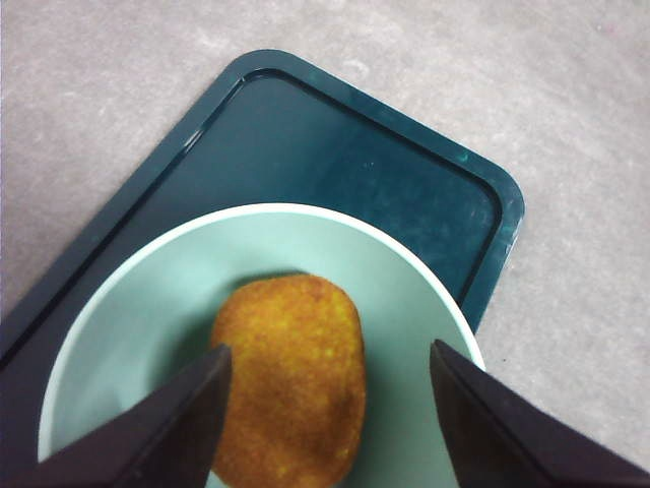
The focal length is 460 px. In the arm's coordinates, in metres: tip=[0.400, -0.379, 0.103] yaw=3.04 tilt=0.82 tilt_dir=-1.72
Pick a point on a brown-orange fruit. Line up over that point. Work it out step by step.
Brown-orange fruit: at (288, 377)
Where the gripper would land: (332, 370)
Offset right in the picture ≈ -0.013 m
Offset up in the picture ≈ -0.002 m
Picture right, in the arm's axes = (cos(yaw), sin(yaw)) = (cos(3.04), sin(3.04)) = (-0.995, 0.101)
Picture up, in the arm's axes = (-sin(yaw), cos(yaw)) = (-0.101, -0.995)
Move = offset right · picture right + offset up · picture up = -0.013 · (-0.995, 0.101) + (-0.002) · (-0.101, -0.995) = (0.013, 0.001) m
Goal = tip + move = (0.400, -0.379) + (0.013, 0.001) = (0.413, -0.378) m
Length of the move = √(0.013² + 0.001²) = 0.013 m
Lined up before the move (within 0.02 m)? 0.013 < 0.02, so yes
